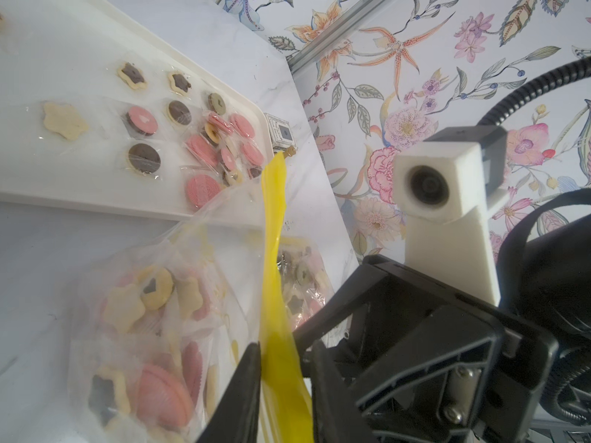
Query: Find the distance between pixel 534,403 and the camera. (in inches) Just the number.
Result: 4.2
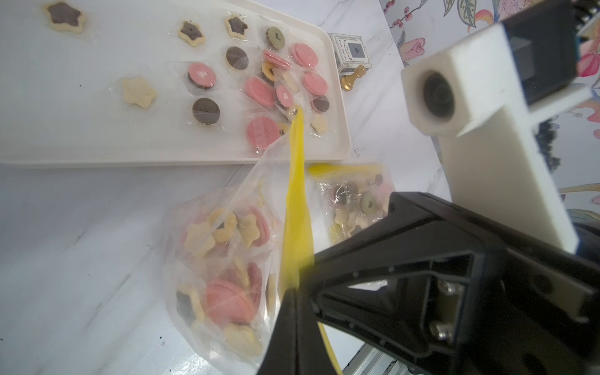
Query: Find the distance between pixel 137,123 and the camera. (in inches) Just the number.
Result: 8.6
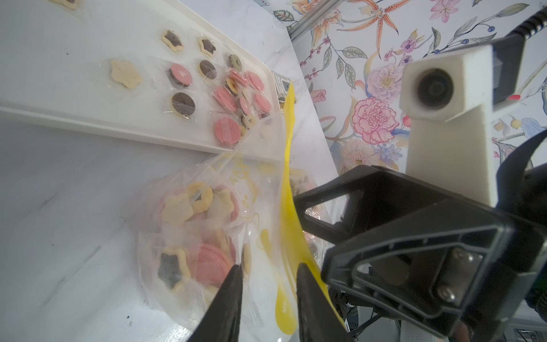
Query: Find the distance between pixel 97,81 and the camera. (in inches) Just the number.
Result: 7.8
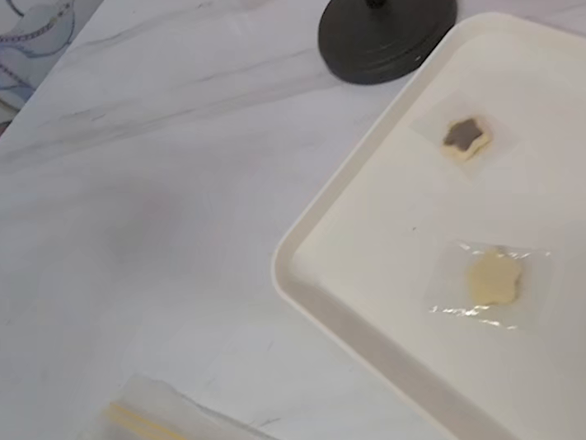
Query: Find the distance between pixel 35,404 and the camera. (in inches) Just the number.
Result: 16.6
